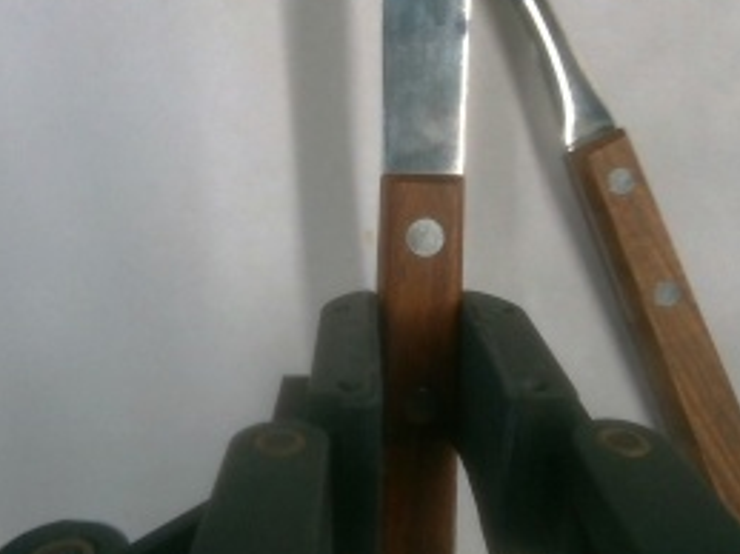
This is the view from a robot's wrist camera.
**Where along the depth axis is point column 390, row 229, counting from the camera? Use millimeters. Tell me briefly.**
91 millimeters from the camera.

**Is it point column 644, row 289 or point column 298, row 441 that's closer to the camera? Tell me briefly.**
Point column 298, row 441 is closer.

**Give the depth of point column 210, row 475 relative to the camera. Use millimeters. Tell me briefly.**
138 millimeters or so.

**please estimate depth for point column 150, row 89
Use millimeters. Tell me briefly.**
Approximately 139 millimeters.

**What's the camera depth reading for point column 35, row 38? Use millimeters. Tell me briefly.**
About 136 millimeters from the camera.

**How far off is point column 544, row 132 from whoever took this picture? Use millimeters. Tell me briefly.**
148 millimeters, roughly.

